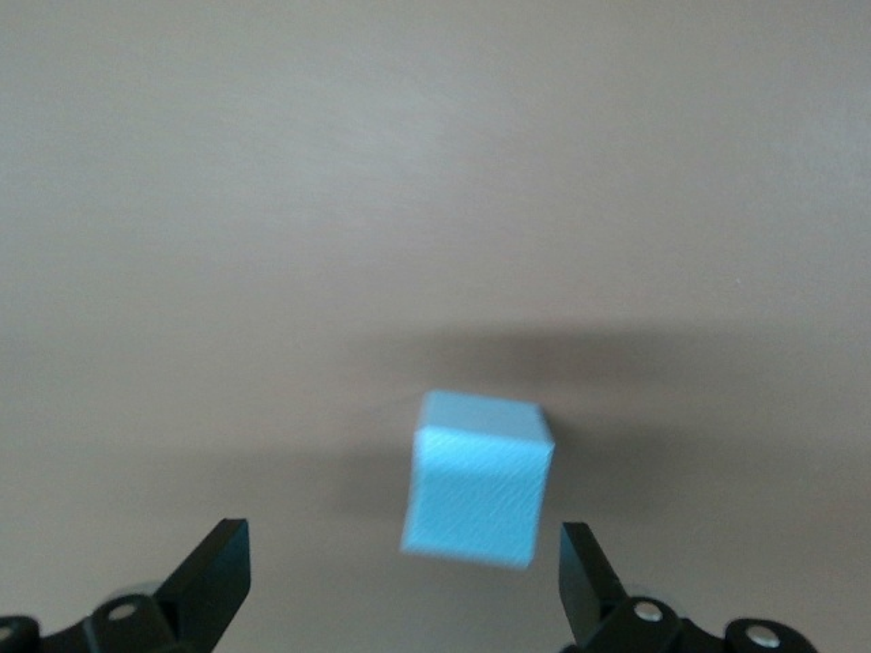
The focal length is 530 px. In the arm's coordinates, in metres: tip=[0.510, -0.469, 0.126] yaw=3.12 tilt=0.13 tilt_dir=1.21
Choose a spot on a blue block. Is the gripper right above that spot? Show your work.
Blue block: pixel (477, 476)
Spot straight below the gripper: (423, 440)
Gap right in the picture ≈ 0.023 m
Gap up in the picture ≈ -0.015 m
Picture right, in the arm's axes = (cos(yaw), sin(yaw)) = (cos(3.12), sin(3.12)) = (-1.000, 0.022)
Picture up, in the arm's axes = (-sin(yaw), cos(yaw)) = (-0.022, -1.000)
Move = gap right × picture right + gap up × picture up = 0.023 × (-1.000, 0.022) + (-0.015) × (-0.022, -1.000) = (-0.023, 0.016) m
New position = tip + move = (0.510, -0.469) + (-0.023, 0.016) = (0.487, -0.453) m
Distance to move = √((-0.023)² + 0.016²) = 0.028 m
Lined up (within 0.02 m)? 0.028 ≥ 0.02, so no
